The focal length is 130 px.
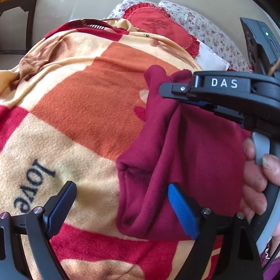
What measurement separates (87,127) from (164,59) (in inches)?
9.15

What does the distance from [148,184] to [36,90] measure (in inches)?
6.65

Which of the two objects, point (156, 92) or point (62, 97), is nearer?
point (62, 97)

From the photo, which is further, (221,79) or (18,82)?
(18,82)

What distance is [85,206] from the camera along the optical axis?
10.3cm

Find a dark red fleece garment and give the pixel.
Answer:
(187, 150)

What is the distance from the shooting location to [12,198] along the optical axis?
0.211ft

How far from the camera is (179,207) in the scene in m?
0.090

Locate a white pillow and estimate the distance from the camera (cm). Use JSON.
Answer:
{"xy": [211, 57], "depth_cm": 58.6}

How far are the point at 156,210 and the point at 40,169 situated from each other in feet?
0.370

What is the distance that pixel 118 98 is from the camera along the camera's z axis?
171mm

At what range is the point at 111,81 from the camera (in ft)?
0.585

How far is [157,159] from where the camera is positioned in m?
0.125

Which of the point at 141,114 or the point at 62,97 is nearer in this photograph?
the point at 62,97

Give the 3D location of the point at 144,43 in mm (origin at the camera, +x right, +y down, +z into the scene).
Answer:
(22, -250, 277)

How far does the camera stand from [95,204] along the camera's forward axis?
108 millimetres

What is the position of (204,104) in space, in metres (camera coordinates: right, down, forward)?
(0.079, -0.043, 0.143)

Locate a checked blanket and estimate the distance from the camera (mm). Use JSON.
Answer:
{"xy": [75, 112], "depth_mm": 129}

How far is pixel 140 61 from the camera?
214 millimetres
